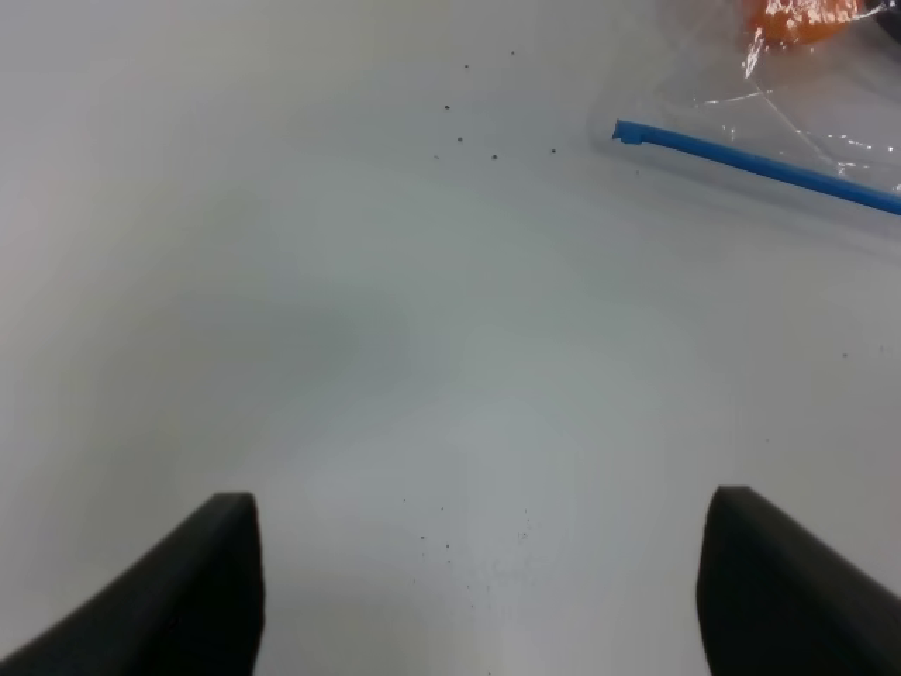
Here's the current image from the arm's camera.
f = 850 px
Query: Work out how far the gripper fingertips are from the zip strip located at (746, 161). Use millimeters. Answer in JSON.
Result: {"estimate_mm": 396}
